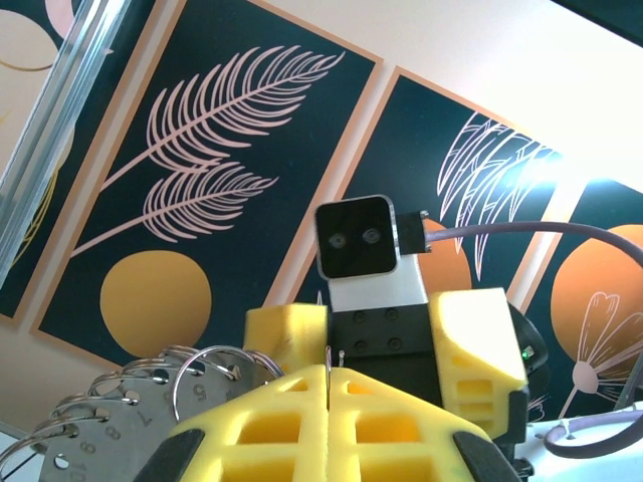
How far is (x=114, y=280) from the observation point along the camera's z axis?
0.63 metres

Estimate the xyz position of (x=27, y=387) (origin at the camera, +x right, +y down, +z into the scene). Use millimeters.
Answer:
(-466, 230, 628)

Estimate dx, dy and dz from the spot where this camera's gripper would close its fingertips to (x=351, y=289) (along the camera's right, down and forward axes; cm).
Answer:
(1.5, -1.0, 11.1)

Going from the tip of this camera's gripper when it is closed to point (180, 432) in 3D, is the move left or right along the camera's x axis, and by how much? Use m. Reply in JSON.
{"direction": "left", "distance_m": 0.024}

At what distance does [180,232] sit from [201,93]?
0.22 m

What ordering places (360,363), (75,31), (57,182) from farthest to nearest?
1. (57,182)
2. (75,31)
3. (360,363)

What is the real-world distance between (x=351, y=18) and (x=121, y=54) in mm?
363

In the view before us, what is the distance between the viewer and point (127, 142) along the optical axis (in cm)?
61.9

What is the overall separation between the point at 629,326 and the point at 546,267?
0.17 metres

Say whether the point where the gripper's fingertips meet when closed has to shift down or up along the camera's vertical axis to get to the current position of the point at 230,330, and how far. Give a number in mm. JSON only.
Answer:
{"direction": "down", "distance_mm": 106}

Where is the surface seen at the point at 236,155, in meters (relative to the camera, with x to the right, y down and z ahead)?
(-0.130, -0.138, 0.624)

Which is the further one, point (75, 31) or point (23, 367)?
point (23, 367)

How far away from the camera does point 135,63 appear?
61.3cm

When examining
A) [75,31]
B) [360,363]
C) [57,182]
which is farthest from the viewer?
[57,182]

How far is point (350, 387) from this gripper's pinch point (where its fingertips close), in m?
0.01

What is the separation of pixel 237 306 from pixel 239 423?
22.95 inches

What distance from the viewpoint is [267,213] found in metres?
0.63

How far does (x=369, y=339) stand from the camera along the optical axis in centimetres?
18.8

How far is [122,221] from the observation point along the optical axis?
62.5 centimetres

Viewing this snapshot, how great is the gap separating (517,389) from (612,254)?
0.67 meters

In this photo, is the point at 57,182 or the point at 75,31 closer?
the point at 75,31

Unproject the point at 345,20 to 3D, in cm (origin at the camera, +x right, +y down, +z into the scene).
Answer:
(4.0, -34.8, 61.7)

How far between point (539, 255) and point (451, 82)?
311 millimetres

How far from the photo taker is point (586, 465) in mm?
273

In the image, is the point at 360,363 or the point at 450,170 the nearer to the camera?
the point at 360,363

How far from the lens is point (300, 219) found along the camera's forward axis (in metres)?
0.63

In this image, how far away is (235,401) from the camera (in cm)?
7.4
